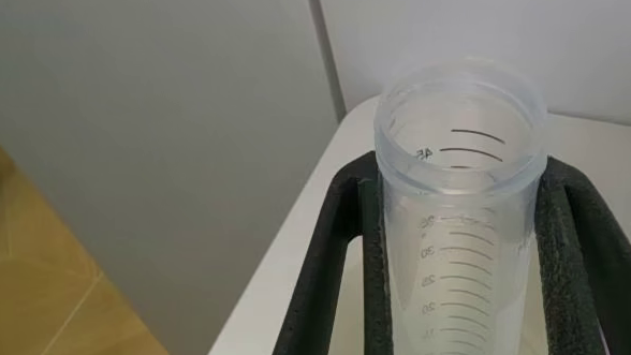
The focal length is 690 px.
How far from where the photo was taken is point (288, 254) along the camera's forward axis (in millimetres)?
325

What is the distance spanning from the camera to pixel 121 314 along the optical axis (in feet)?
4.168

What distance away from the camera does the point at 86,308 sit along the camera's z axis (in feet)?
4.273

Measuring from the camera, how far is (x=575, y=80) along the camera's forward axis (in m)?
0.310

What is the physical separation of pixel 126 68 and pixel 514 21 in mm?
289

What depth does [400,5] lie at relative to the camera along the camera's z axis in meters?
0.325

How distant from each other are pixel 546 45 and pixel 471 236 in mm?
210

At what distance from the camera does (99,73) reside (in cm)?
52.1

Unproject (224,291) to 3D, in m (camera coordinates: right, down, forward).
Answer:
(-0.089, 0.116, 0.719)

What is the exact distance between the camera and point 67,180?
711 mm

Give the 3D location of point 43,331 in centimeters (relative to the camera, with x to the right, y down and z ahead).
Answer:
(-47.8, 27.7, 129.1)

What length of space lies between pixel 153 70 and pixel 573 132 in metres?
0.279

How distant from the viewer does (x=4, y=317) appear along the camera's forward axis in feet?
4.382

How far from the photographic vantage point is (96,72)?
52.0 centimetres

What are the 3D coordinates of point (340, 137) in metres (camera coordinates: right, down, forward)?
(0.014, -0.020, 0.360)
